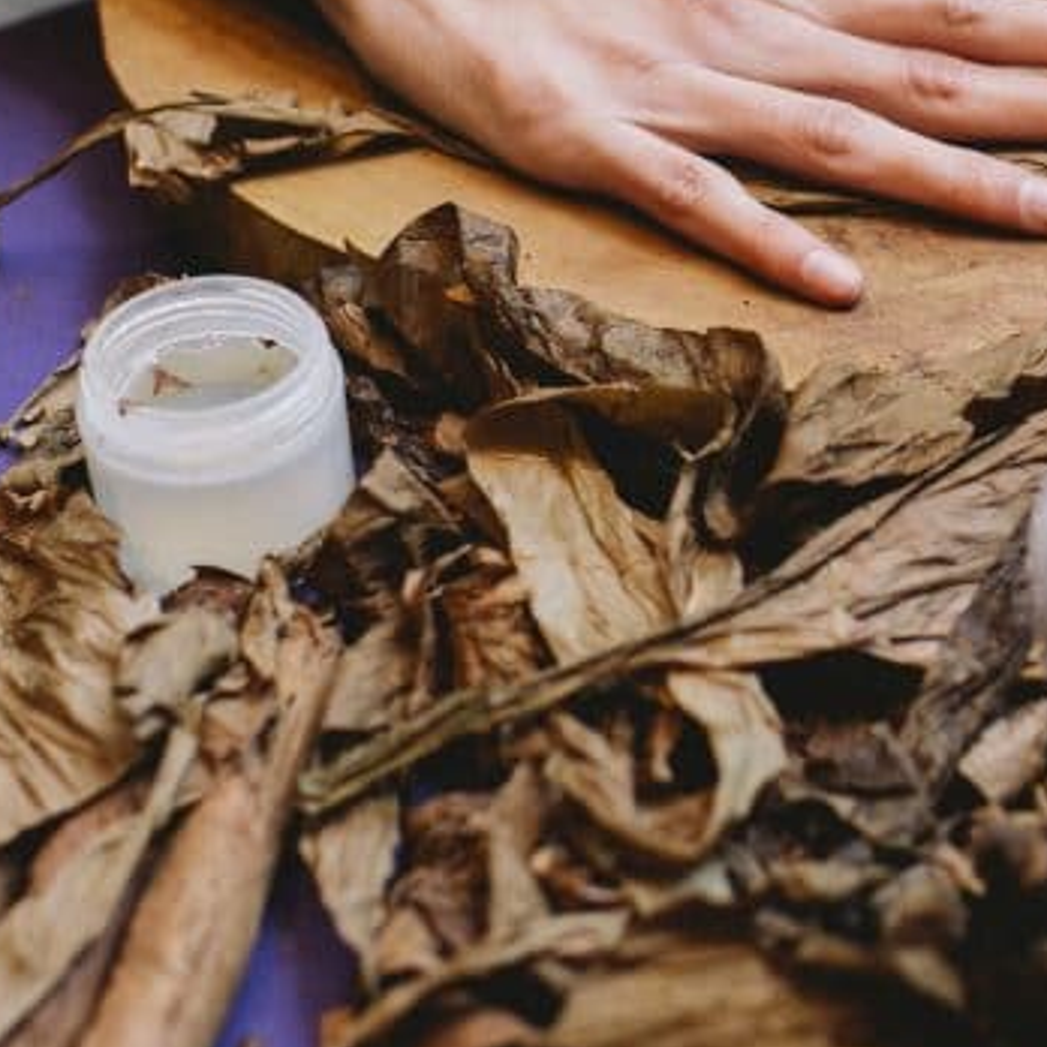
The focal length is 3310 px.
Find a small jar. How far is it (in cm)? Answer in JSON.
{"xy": [215, 425], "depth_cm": 62.6}
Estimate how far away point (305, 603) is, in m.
0.641
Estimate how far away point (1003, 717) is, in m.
0.598
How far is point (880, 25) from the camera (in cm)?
72.3
